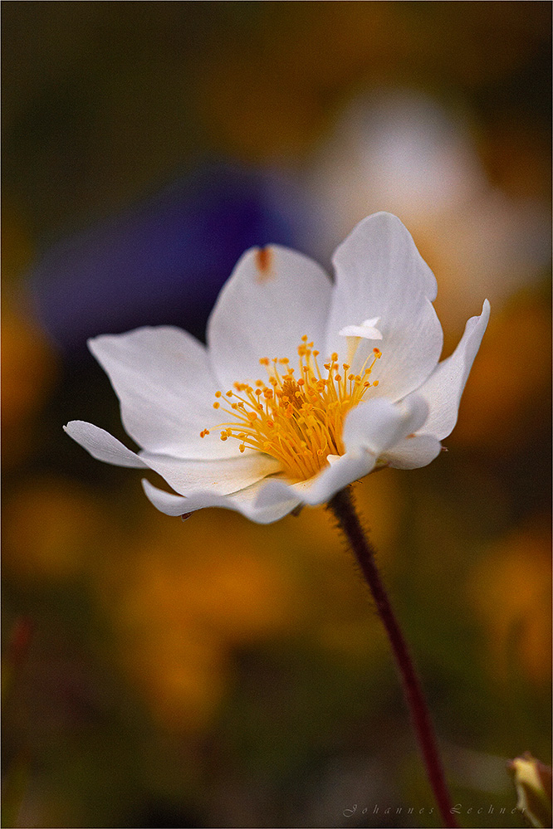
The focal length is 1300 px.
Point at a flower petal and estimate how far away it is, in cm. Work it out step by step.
Location: (177, 467)
Opposite edges: (66, 431), (280, 470)
Apparent size = sqrt((280 - 66)^2 + (470 - 431)^2) = 218 px
Physical size: about 1.6 cm
Distance from the camera = focal length * physical size / apparent size = 1300 * 1.6 / 218 = 9.5 cm
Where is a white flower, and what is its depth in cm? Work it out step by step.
Location: (291, 379)
Opposite edges: (95, 455), (486, 303)
Apparent size = sqrt((486 - 95)^2 + (455 - 303)^2) = 420 px
Physical size: about 3.1 cm
Distance from the camera = focal length * physical size / apparent size = 1300 * 3.1 / 420 = 9.6 cm
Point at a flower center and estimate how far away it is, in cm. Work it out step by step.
Location: (295, 410)
Opposite edges: (202, 436), (379, 357)
Apparent size = sqrt((379 - 202)^2 + (436 - 357)^2) = 194 px
Physical size: about 1.4 cm
Distance from the camera = focal length * physical size / apparent size = 1300 * 1.4 / 194 = 9.4 cm
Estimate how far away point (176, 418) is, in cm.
9.9
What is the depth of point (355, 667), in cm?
12.2
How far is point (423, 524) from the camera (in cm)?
13.3
